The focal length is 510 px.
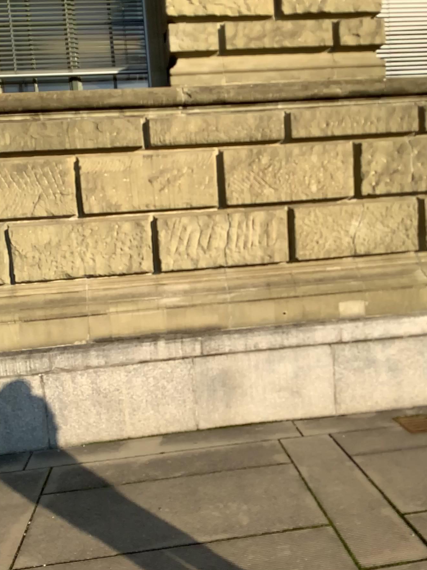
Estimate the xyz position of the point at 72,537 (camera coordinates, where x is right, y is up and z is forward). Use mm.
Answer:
(-765, -1367, 2751)

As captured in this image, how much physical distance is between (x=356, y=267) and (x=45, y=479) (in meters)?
2.97

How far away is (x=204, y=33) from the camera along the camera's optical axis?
4.16 meters

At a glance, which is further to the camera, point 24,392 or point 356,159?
point 356,159

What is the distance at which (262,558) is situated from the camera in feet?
8.05

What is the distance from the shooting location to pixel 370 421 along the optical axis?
4.07 metres

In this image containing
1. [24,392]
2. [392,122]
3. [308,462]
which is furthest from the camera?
[392,122]

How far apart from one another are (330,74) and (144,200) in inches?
74.3

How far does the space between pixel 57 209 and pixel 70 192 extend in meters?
0.17

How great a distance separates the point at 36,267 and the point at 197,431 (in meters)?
1.86

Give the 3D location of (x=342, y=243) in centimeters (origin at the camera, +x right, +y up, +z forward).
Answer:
(112, 36, 442)

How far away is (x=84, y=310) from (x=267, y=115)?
2185mm

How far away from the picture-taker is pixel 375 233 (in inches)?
175

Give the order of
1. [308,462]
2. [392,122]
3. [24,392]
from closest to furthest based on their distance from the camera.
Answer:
[308,462] → [24,392] → [392,122]

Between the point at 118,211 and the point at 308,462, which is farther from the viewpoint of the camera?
the point at 118,211

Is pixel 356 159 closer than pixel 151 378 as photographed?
No

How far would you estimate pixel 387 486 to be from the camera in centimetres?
304

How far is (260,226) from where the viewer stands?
169 inches

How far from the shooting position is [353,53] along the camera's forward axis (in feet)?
14.3

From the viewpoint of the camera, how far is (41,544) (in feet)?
8.84

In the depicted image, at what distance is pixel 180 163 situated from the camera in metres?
4.14

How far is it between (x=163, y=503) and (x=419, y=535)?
1.41 metres

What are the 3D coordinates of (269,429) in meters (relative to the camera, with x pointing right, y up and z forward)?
(0.45, -1.15, 4.06)
